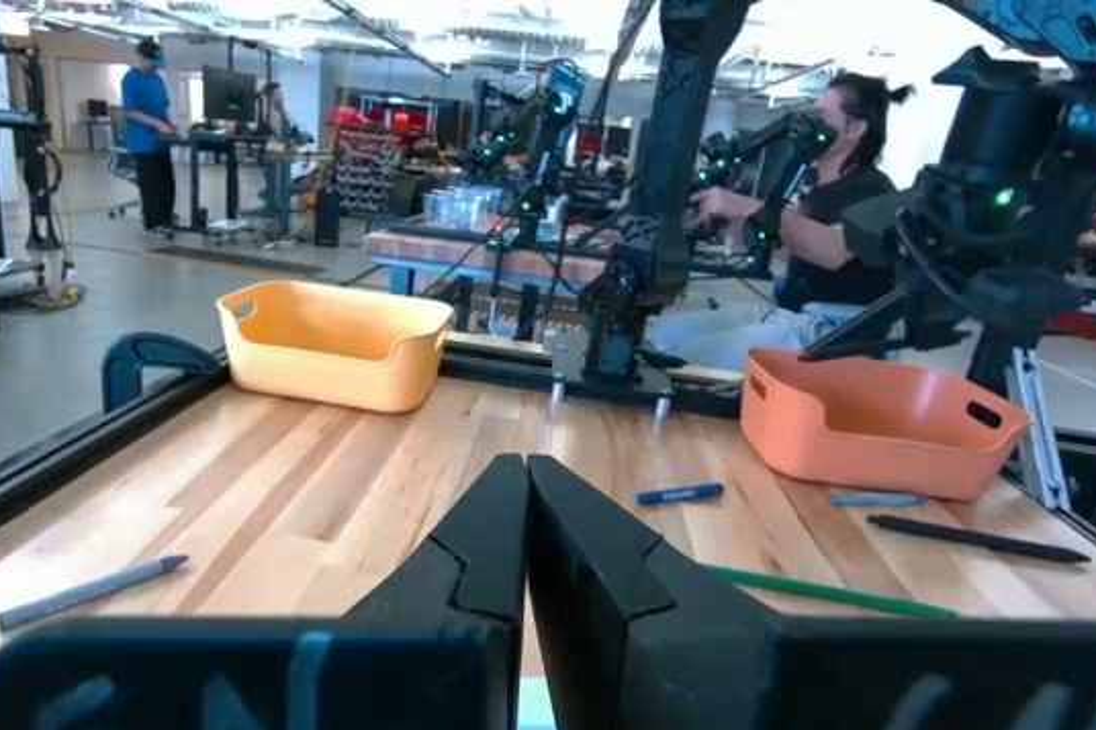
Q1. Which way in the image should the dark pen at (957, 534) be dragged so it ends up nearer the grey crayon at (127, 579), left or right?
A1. Left

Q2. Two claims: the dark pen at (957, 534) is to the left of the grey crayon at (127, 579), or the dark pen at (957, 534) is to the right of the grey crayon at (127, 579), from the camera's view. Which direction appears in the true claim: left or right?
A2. Right

